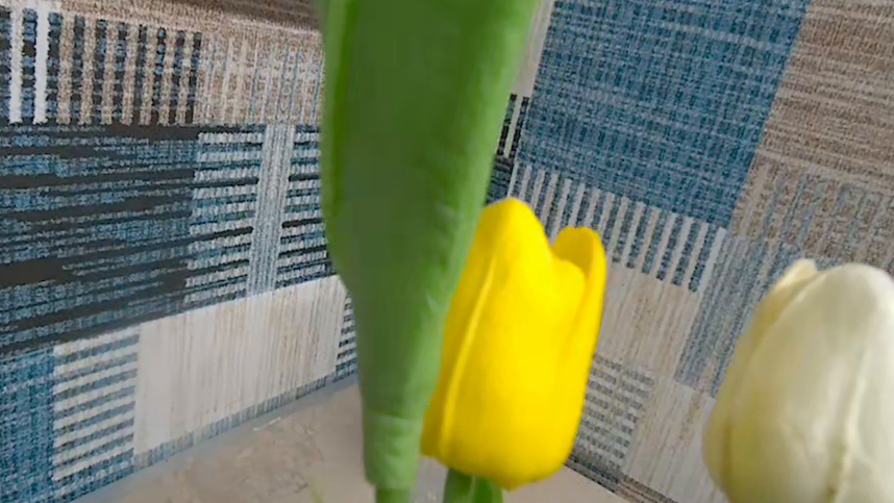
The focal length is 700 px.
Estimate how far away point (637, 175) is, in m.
0.665
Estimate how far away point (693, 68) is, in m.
0.618
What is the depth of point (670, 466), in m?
0.698
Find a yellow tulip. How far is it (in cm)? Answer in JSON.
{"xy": [520, 336], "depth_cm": 10.8}
